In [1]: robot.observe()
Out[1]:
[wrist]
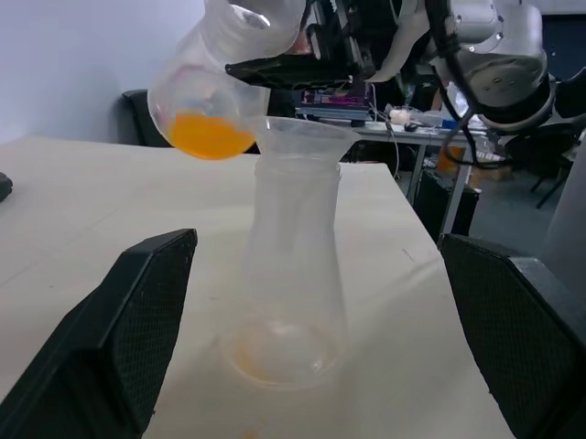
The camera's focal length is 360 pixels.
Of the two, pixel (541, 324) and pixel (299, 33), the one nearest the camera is pixel (541, 324).
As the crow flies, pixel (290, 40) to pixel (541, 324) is 21.4 centimetres.
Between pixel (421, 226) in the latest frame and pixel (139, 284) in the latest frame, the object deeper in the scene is pixel (421, 226) in the latest frame.
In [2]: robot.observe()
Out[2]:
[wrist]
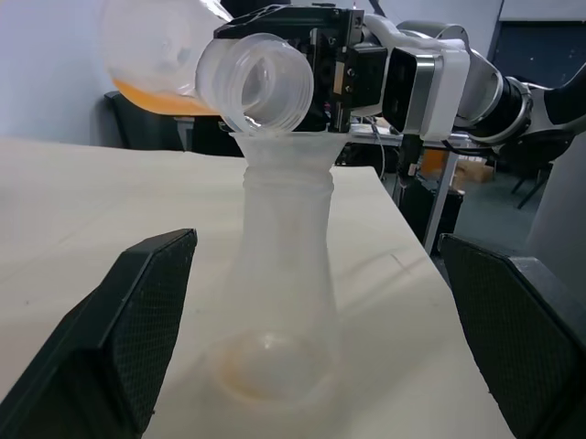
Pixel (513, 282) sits 7.0 centimetres from the camera.
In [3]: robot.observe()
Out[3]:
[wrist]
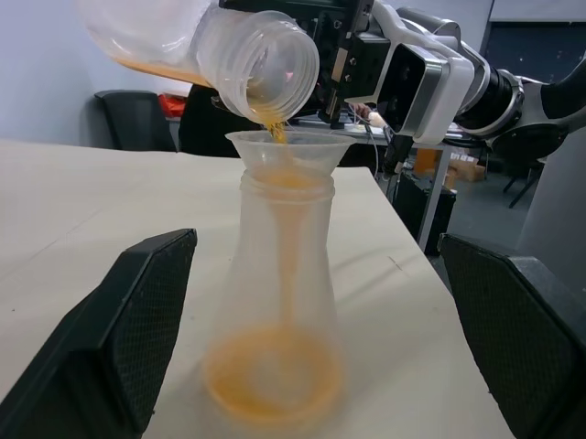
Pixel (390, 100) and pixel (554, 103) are 20.5 centimetres apart.
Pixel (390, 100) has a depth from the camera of 21.1 centimetres.
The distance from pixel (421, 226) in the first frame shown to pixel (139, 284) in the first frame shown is 46.9 centimetres.
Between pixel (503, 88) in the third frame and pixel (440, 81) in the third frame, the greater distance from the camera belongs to pixel (503, 88) in the third frame.
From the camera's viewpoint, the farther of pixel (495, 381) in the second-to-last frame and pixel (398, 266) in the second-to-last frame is pixel (398, 266) in the second-to-last frame.
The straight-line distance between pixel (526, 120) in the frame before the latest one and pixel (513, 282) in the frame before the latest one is 32.0 centimetres.
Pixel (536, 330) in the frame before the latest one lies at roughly 6.4 centimetres from the camera.
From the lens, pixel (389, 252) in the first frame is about 40.8 centimetres away.
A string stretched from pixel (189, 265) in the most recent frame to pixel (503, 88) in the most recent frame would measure 32.1 centimetres.
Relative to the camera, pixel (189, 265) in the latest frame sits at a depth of 9.7 centimetres.
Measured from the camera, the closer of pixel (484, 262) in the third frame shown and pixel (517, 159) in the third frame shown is pixel (484, 262) in the third frame shown.
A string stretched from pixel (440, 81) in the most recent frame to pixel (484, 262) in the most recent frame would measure 14.3 centimetres.
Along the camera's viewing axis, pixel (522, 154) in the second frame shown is 34.3 centimetres out.
